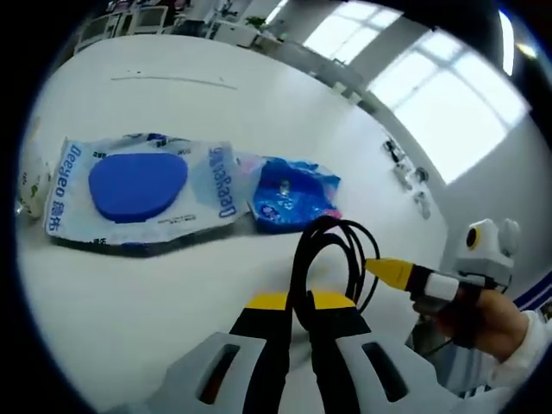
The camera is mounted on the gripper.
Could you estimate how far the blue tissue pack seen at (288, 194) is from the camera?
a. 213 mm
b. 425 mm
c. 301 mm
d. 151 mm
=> a. 213 mm
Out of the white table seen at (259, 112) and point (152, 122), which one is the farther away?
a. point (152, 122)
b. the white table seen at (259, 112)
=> b. the white table seen at (259, 112)
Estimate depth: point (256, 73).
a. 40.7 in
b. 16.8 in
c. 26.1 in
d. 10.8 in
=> b. 16.8 in
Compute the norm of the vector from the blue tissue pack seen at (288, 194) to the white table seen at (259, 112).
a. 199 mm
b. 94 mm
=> a. 199 mm
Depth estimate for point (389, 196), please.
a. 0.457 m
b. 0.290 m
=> a. 0.457 m
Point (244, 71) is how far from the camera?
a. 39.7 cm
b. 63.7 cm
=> a. 39.7 cm
